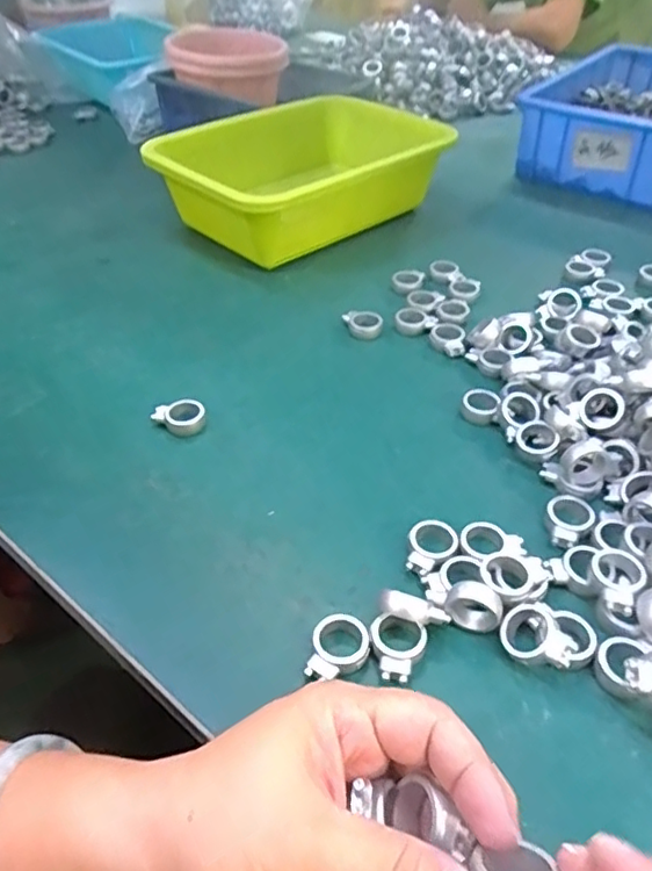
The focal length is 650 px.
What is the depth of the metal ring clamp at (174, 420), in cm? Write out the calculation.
Opposite edges: (150, 417), (206, 417)
Actual size ≈ 3.6 cm
Apparent size = 206 - 150 = 56 px
Distance from the camera = focal length · actual size / apparent size = 650 · 3.6 / 56 = 41.8 cm
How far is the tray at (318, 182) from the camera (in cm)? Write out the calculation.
Opposite edges: (177, 214), (458, 135)
Actual size ≈ 28.5 cm
Apparent size = √((458 - 177)² + (214 - 135)²) = 292 px
Distance from the camera = focal length · actual size / apparent size = 650 · 28.5 / 292 = 63.4 cm
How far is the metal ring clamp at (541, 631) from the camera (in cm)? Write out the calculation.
Opposite edges: (499, 638), (568, 638)
Actual size ≈ 3.1 cm
Apparent size = 568 - 499 = 69 px
Distance from the camera = focal length · actual size / apparent size = 650 · 3.1 / 69 = 29.2 cm
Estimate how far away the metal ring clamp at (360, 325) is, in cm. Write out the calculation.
Opposite edges: (342, 321), (383, 321)
Actual size ≈ 3.2 cm
Apparent size = 383 - 342 = 41 px
Distance from the camera = focal length · actual size / apparent size = 650 · 3.2 / 41 = 50.7 cm
